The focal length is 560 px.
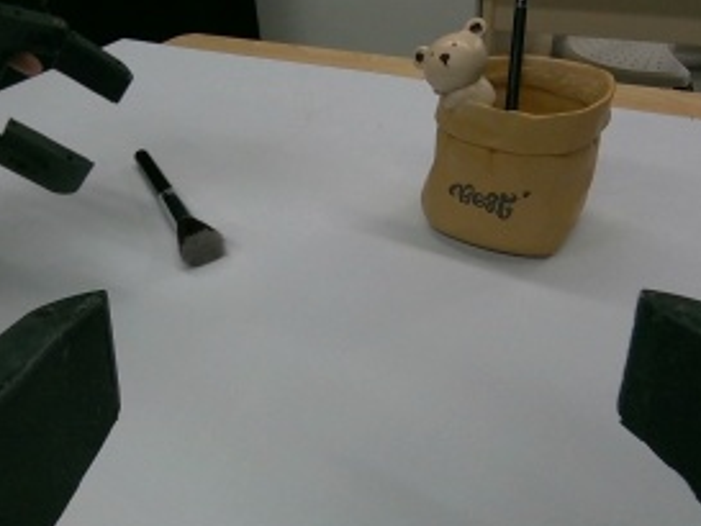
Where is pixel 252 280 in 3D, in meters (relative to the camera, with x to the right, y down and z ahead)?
(-0.051, 0.009, 0.287)

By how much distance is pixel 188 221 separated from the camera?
0.307 metres

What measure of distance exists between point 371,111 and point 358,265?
19.0 cm

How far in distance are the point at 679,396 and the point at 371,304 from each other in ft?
0.610

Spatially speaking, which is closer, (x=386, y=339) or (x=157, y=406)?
(x=157, y=406)

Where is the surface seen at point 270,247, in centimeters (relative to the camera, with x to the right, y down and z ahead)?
(-4.5, -0.8, 30.9)

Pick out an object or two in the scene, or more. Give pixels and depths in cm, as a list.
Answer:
- thin black stick (519,34): 28.3 cm
- brush (178,211): 32.6 cm
- pouch (512,162): 25.3 cm

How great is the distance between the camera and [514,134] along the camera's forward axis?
9.67 inches

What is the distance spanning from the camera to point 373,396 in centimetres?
22.4

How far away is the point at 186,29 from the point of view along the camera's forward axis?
154.4cm

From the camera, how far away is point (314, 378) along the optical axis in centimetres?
23.3

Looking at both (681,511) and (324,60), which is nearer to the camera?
(681,511)

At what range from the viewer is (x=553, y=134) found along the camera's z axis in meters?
0.241

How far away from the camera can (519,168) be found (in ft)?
0.832

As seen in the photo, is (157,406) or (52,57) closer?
(157,406)

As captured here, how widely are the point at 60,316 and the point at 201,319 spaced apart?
19.5 cm

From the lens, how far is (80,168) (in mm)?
254
